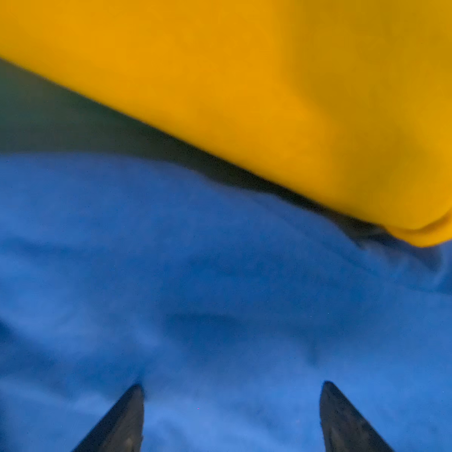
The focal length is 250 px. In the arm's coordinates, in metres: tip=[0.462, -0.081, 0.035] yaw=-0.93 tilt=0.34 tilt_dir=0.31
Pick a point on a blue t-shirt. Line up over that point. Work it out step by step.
Blue t-shirt: at (168, 277)
Going straight down, the gripper lands at: (225, 345)
Gap right in the image ~ -0.023 m
Gap up in the image ~ 0.031 m
Image right, in the arm's axes = (cos(yaw), sin(yaw)) = (cos(-0.93), sin(-0.93)) = (0.598, -0.802)
Image up, in the arm's axes = (-sin(yaw), cos(yaw)) = (0.802, 0.598)
Move = gap right * image right + gap up * image up = -0.023 * (0.598, -0.802) + 0.031 * (0.802, 0.598) = (0.011, 0.037) m
Target = tip + move = (0.462, -0.081) + (0.011, 0.037) = (0.473, -0.044) m
Length of the move = sqrt(0.011**2 + 0.037**2) = 0.039 m
Lined up to begin with (within 0.02 m)? 0.039 >= 0.02, so no
